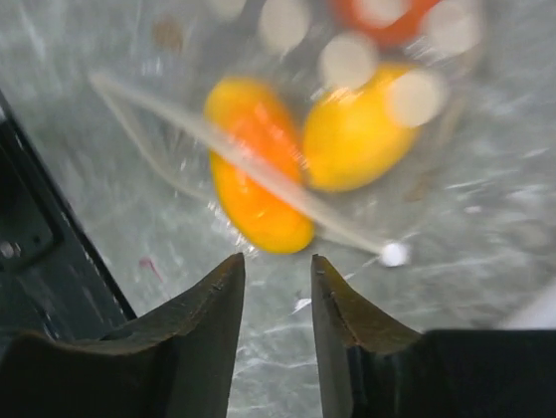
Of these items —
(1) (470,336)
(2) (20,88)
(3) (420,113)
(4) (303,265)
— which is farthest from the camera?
(2) (20,88)

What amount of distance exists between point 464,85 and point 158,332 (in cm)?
27.2

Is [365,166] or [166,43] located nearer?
[365,166]

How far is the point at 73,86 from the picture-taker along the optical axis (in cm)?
32.7

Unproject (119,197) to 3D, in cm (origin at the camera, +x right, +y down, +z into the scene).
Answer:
(-12.6, -0.9, 31.6)

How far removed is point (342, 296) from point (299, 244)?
0.165 m

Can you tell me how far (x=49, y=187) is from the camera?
1.072ft

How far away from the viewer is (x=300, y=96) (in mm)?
291

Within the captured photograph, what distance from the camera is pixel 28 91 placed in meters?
0.334

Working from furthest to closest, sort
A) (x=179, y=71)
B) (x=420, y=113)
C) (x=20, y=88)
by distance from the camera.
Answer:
(x=20, y=88) → (x=179, y=71) → (x=420, y=113)

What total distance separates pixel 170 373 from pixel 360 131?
0.606 ft

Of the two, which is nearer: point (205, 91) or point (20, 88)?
point (205, 91)

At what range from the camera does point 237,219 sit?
0.857ft

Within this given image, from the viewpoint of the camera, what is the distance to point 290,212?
25.2 centimetres

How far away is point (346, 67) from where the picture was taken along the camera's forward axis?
0.224m

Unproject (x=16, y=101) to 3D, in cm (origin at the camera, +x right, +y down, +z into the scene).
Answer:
(-22.1, -9.1, 33.6)

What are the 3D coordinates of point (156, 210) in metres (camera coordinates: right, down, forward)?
(-0.095, 0.001, 0.309)

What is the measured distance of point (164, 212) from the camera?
0.308 m

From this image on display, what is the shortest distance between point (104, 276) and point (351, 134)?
224 millimetres

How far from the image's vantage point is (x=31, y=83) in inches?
13.15

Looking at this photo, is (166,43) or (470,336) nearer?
(470,336)

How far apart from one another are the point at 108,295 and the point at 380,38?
285 mm

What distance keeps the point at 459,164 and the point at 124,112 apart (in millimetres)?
258
